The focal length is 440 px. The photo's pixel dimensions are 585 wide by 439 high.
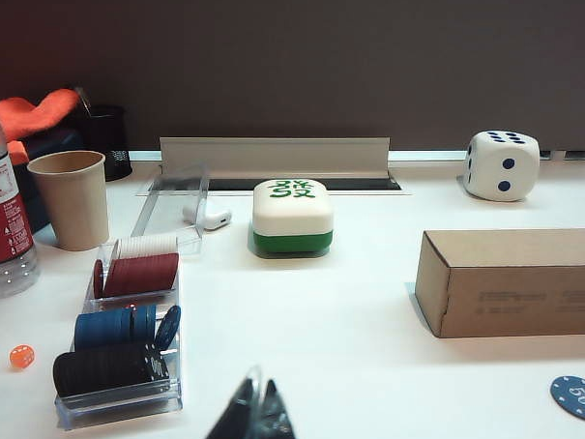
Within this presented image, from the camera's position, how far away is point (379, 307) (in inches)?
15.46

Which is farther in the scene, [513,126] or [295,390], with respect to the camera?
[513,126]

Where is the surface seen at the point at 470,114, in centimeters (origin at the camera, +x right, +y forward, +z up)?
(29.6, 72.9, 17.5)

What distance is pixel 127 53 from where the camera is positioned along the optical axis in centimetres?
66.4

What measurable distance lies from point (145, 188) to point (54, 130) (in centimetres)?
13.6

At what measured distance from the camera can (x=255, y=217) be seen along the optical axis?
454 millimetres

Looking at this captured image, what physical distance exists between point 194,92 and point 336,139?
236mm

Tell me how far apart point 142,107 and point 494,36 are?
556 mm

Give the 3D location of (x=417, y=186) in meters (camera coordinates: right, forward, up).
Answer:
(0.189, 0.663, 0.051)

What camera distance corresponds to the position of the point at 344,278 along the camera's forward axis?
43.5 centimetres

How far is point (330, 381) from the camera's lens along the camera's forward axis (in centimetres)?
31.6

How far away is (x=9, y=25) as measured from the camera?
2.100 feet

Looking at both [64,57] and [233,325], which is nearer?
[233,325]

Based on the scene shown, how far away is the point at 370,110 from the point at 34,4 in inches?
20.37

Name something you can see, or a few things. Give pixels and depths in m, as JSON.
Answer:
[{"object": "box", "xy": [511, 281], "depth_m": 0.338}, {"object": "paper cup", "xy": [71, 198], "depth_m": 0.451}, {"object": "bottle", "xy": [1, 230], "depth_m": 0.381}]

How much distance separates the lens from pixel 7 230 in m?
0.385

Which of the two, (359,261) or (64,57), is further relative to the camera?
(64,57)

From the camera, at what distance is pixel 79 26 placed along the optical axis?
64.5cm
